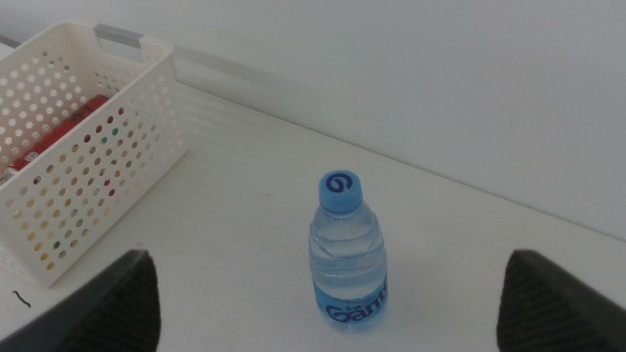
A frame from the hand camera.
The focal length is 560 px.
[request] Please tell me the depth of the bottle as seen from the camera.
[reply] ~41.6 cm
[request] Set the gripper width for the bottle: how wide is it?
[reply] ~5.8 cm
